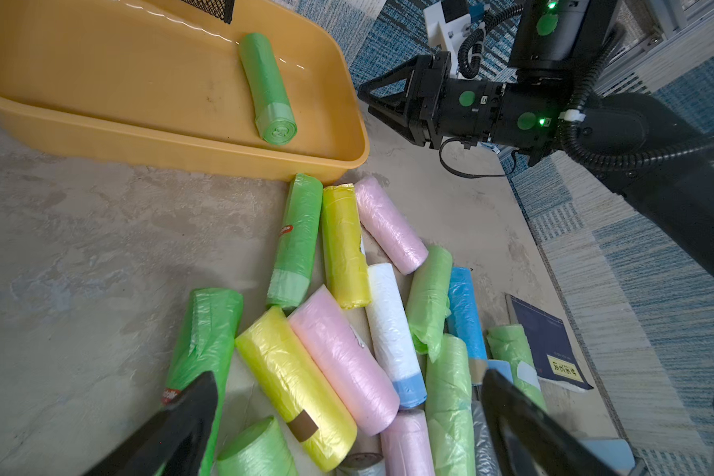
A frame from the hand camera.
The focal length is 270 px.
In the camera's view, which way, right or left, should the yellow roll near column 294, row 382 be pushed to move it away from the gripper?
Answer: Left.
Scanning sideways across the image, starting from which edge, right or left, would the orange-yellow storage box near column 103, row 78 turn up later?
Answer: Right.
